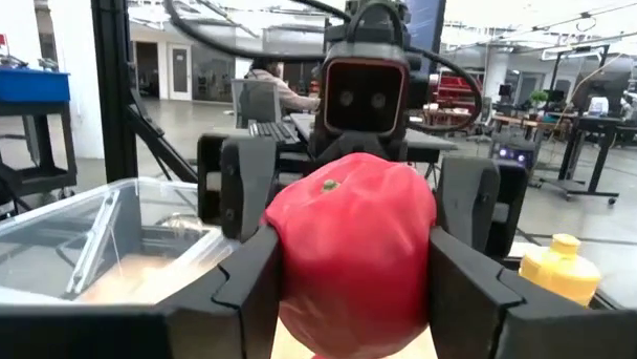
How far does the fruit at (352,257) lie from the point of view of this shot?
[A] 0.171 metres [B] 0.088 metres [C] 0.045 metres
B

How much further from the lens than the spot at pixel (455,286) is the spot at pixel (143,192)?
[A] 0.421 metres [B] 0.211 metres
A

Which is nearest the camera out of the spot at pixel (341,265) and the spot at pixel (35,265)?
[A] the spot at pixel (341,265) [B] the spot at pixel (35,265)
A

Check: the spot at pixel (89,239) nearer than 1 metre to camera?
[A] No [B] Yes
B

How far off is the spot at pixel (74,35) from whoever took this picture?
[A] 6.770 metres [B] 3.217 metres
B

